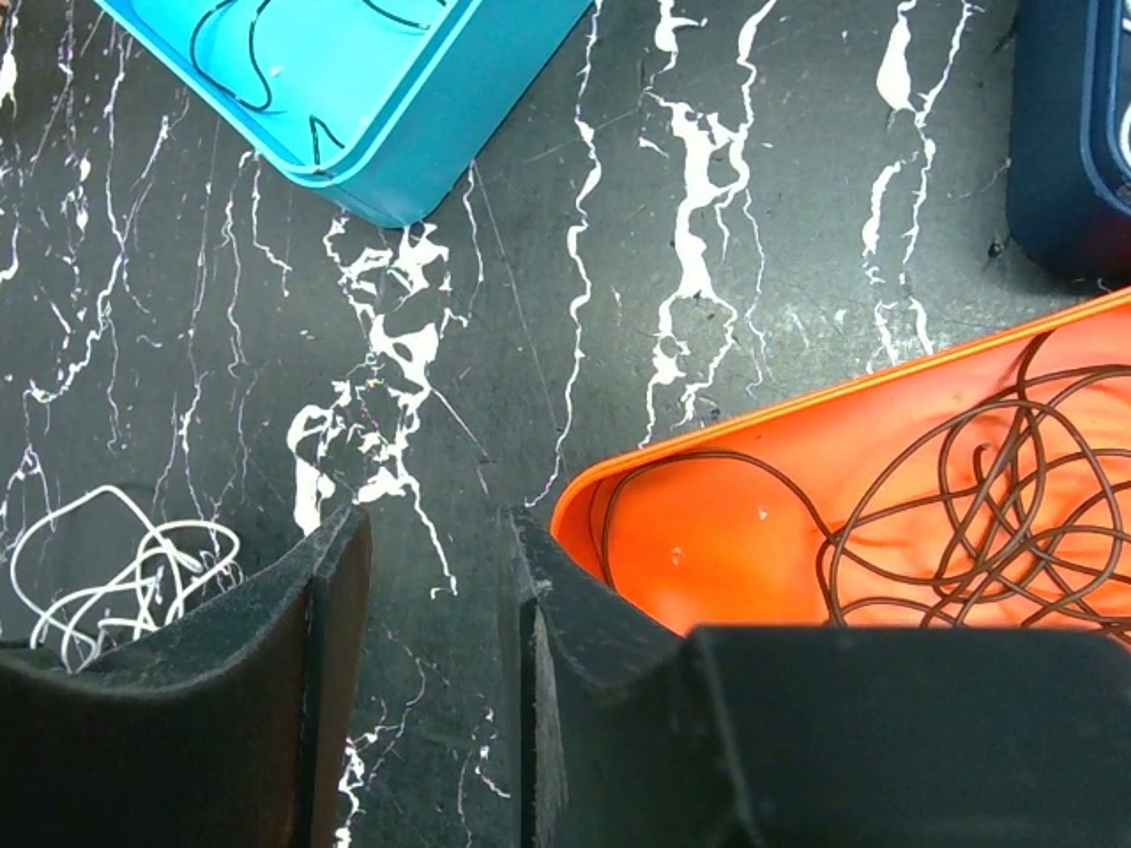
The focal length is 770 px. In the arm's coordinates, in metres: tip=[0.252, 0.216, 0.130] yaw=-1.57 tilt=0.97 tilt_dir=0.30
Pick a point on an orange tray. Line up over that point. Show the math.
Orange tray: at (713, 537)
Going straight down, the gripper lands at: (575, 496)
Offset right in the picture ~ 0.044 m
Offset up in the picture ~ -0.013 m
Picture right, in the arm's axes = (cos(yaw), sin(yaw)) = (cos(-1.57), sin(-1.57)) = (0.001, -1.000)
Picture up, in the arm's axes = (-sin(yaw), cos(yaw)) = (1.000, 0.001)
Move = offset right * picture right + offset up * picture up = 0.044 * (0.001, -1.000) + (-0.013) * (1.000, 0.001) = (-0.013, -0.044) m
Goal = tip + move = (0.252, 0.216) + (-0.013, -0.044) = (0.239, 0.172) m
Distance to move = sqrt((-0.013)**2 + (-0.044)**2) = 0.046 m
Lined up already (within 0.02 m)? 0.046 >= 0.02, so no
